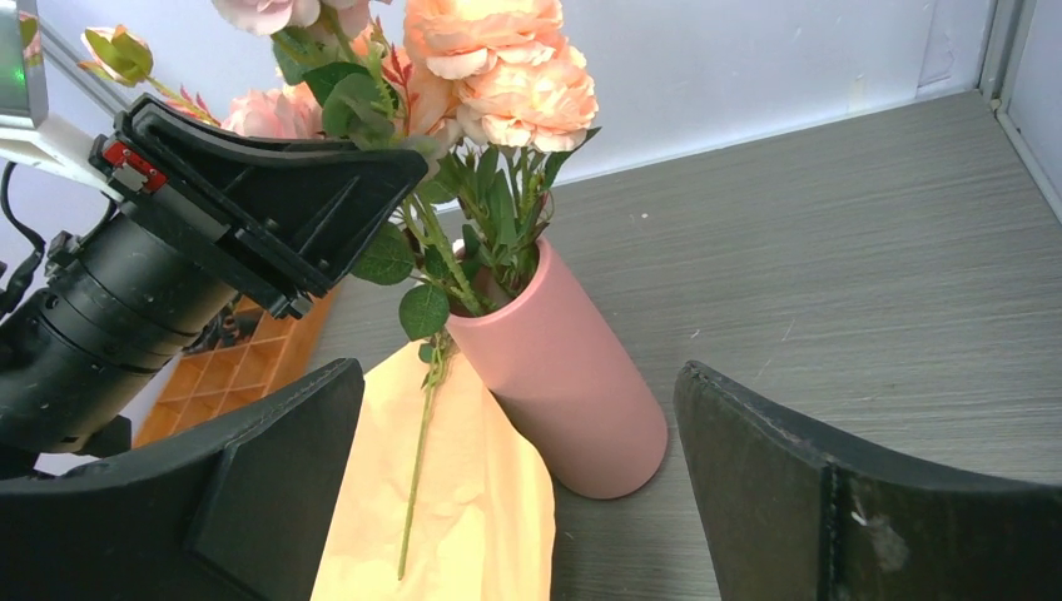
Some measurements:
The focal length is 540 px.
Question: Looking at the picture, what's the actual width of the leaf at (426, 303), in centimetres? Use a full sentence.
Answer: The breadth of the leaf at (426, 303) is about 3.3 centimetres.

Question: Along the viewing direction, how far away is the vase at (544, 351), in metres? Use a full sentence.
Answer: From the lens, the vase at (544, 351) is about 0.359 metres away.

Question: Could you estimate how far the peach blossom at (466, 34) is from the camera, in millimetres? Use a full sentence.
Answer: From the viewpoint of this photo, the peach blossom at (466, 34) is 249 millimetres away.

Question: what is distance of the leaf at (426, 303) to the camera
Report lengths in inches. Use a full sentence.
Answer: The leaf at (426, 303) has a depth from the camera of 13.2 inches.

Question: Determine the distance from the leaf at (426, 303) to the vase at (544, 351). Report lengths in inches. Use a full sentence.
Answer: The 3D distance between the leaf at (426, 303) and the vase at (544, 351) comes to 3.3 inches.

